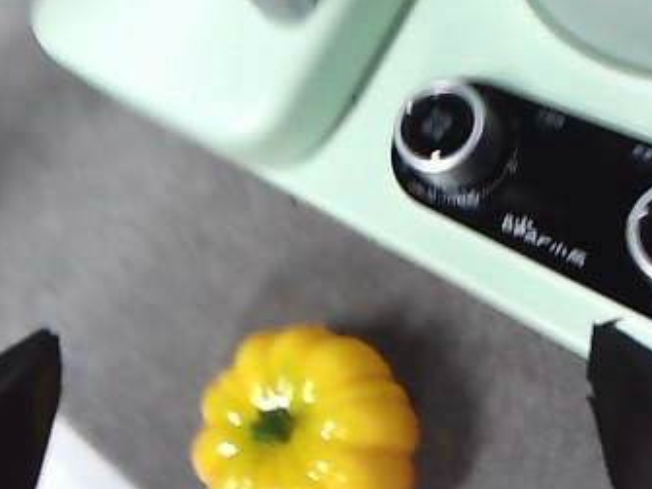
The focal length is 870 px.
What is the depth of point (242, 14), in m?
0.34
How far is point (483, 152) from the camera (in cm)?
28.7
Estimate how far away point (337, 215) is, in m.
0.32
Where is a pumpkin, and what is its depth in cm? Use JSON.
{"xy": [306, 445], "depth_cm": 30.1}
